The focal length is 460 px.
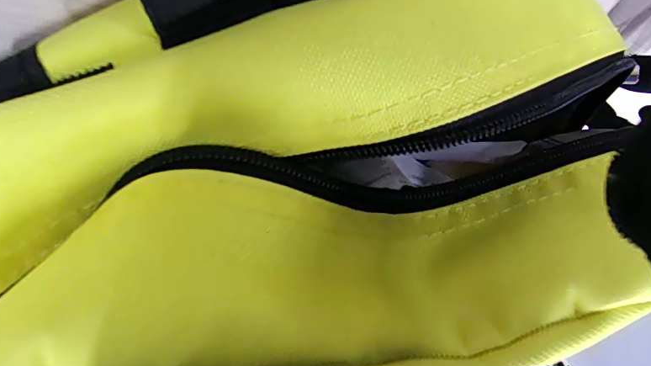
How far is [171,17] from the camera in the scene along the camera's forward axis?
108 millimetres

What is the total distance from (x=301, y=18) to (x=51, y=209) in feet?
0.240

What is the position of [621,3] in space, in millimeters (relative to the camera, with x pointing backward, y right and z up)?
(-241, 174, 105)

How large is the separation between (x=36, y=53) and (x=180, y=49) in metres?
0.034

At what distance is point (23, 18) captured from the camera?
4.46 inches

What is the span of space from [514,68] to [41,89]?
116mm

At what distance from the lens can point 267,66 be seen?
0.351 feet

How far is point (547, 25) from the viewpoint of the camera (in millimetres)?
120

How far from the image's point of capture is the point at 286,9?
4.36 inches

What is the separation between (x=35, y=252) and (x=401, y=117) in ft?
0.305

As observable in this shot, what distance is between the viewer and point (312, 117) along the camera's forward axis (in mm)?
110

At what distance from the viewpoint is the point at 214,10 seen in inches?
4.32

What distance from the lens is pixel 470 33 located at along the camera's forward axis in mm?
115

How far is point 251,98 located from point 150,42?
2.8 cm

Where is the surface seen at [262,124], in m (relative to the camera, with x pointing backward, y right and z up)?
(-0.110, -0.014, 0.014)

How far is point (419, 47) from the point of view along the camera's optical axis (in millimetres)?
112

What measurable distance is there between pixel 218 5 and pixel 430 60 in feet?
0.173

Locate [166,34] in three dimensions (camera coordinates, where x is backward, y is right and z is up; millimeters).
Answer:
(-111, -37, 35)
